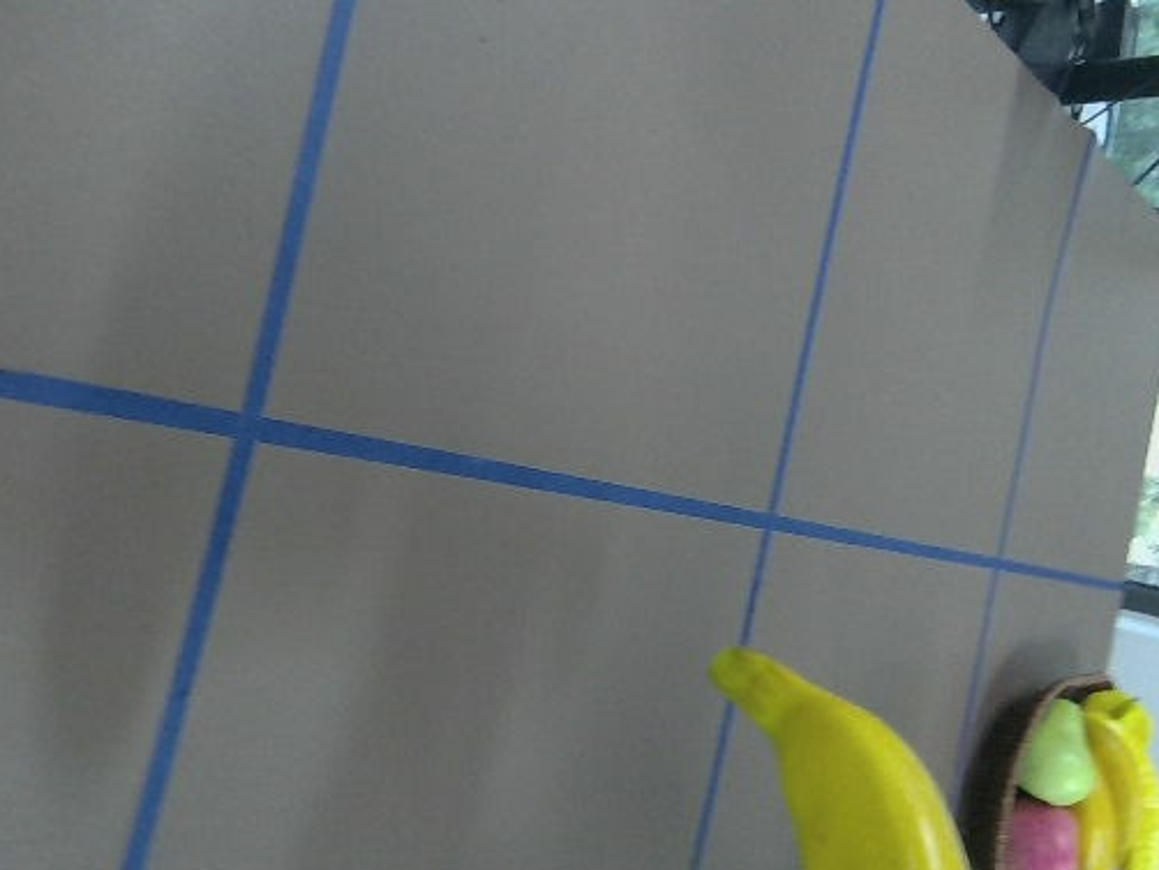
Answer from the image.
Operator: Planning a pinch grasp on the green pear: how wide is it in m?
Robot: 0.06m
Operator: What's the biggest dimension of the green pear in m?
Robot: 0.09m
